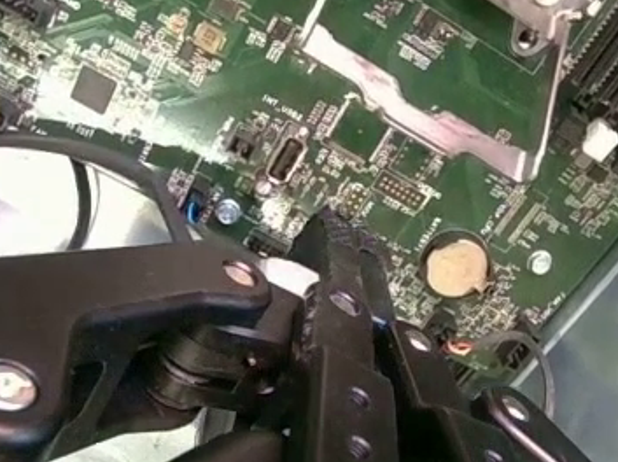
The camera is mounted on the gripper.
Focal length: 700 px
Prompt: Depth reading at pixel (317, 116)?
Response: roughly 20.8 cm

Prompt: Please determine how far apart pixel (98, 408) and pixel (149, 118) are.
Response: roughly 12.8 cm

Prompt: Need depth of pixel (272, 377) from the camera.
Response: roughly 11.5 cm

